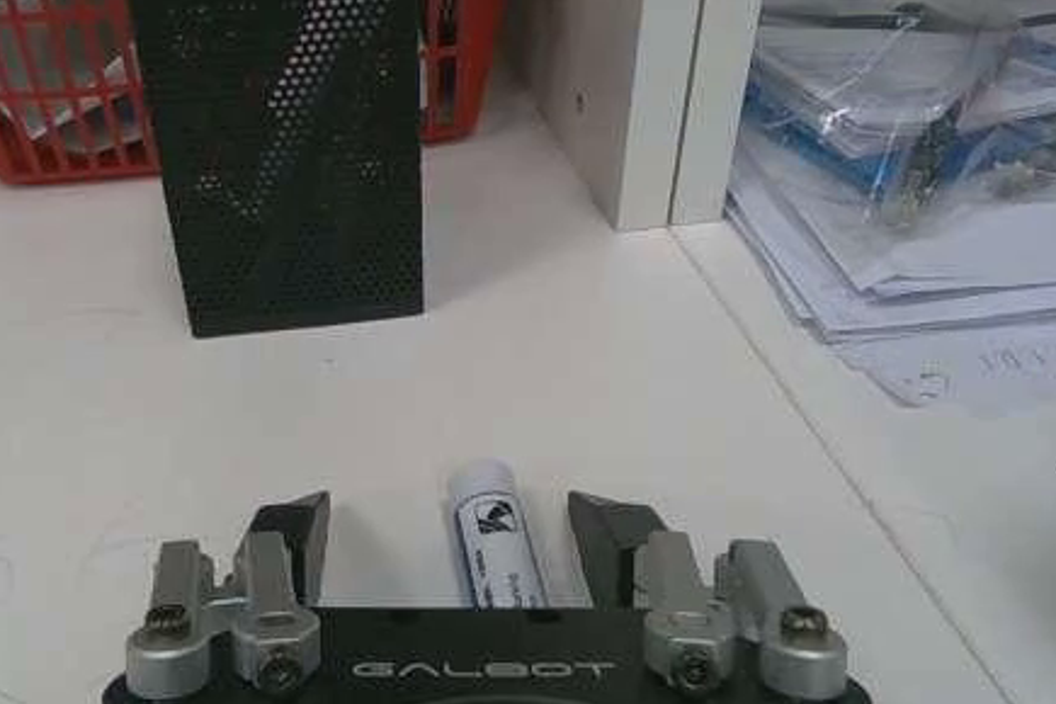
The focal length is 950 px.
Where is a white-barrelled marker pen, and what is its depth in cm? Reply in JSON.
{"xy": [491, 537], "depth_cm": 20.5}
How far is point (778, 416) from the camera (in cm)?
25.5
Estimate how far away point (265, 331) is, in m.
0.29
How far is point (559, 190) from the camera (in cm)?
35.4
